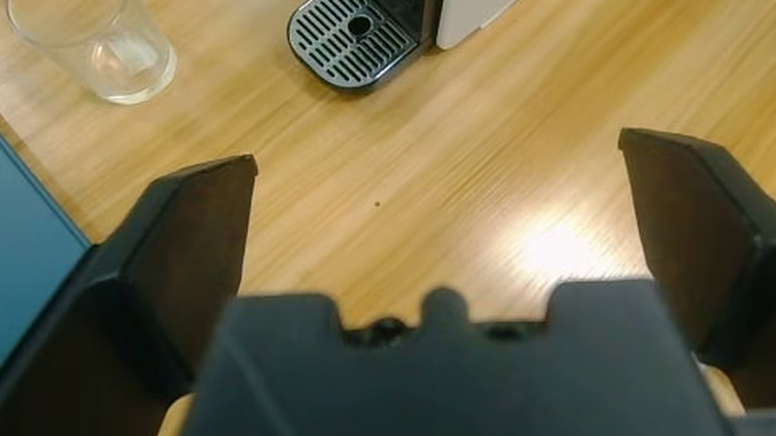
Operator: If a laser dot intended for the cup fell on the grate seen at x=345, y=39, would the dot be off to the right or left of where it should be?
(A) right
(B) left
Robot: (A) right
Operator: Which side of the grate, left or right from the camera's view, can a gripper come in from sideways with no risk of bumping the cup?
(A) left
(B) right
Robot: (B) right
